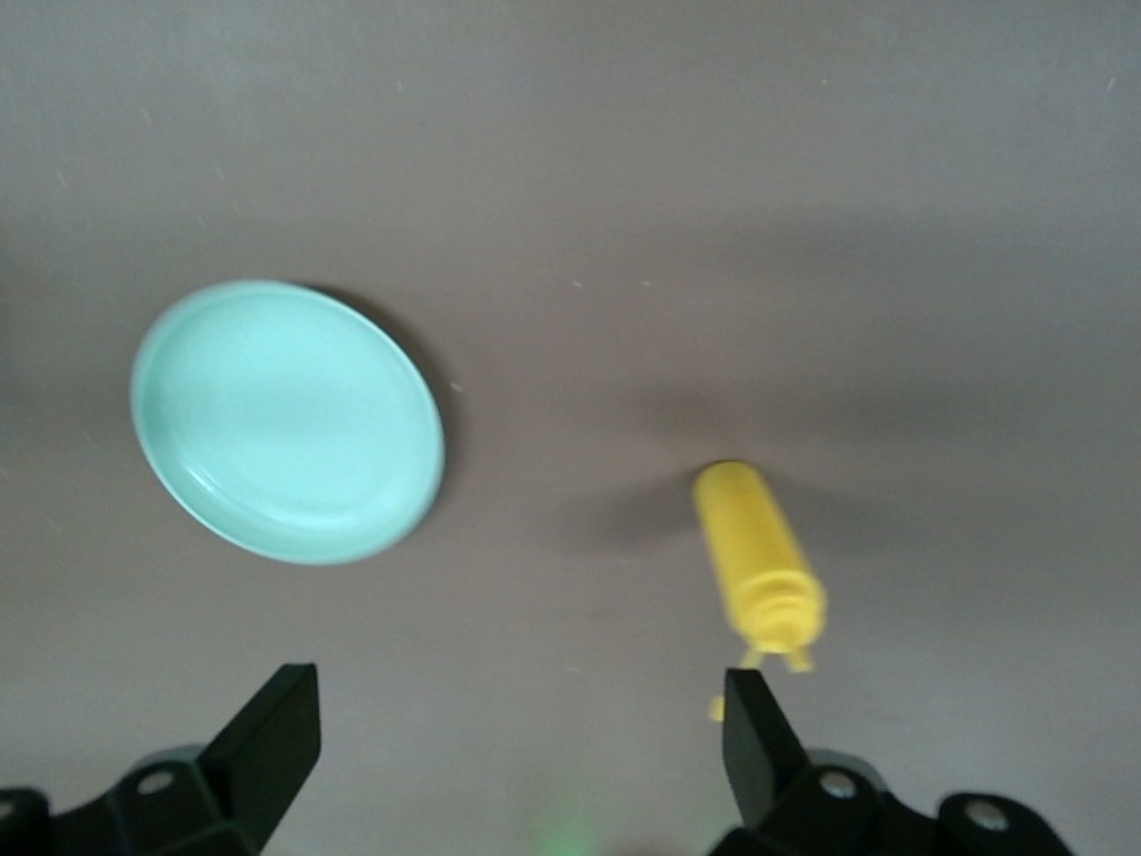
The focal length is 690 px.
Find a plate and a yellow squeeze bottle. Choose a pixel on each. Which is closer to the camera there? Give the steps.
Plate: at (287, 419), depth ≈ 46.7 cm
Yellow squeeze bottle: at (774, 598), depth ≈ 35.3 cm
Compare the depths: 35.3 < 46.7
Closer: yellow squeeze bottle
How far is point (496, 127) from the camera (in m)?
0.394
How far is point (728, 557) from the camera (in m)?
0.394
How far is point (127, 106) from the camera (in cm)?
39.2
